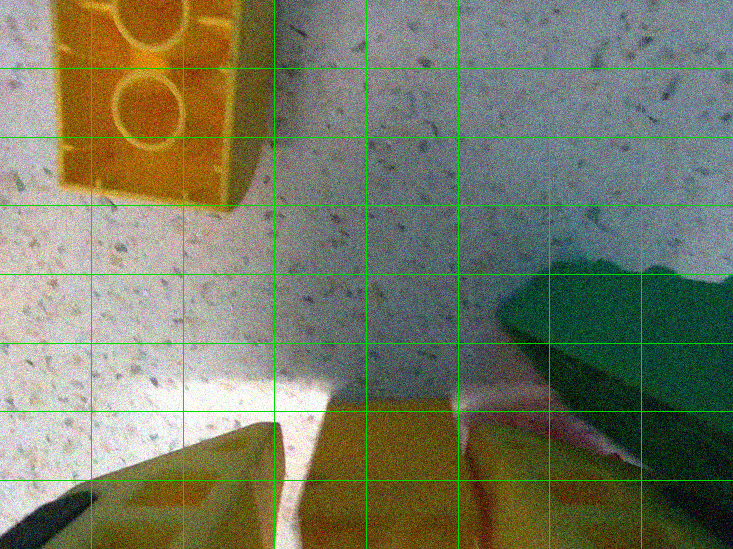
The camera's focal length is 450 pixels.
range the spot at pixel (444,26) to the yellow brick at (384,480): 8.8cm
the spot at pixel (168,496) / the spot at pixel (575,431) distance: 9.3cm
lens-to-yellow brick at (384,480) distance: 7.9cm
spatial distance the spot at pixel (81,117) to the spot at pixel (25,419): 8.9cm
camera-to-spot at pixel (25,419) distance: 12.0cm
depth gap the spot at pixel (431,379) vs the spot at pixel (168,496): 3.8cm
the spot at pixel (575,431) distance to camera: 11.1cm
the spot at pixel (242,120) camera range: 8.0cm
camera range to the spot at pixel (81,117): 8.0cm
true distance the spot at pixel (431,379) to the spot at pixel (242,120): 7.2cm
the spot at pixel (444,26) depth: 9.0cm
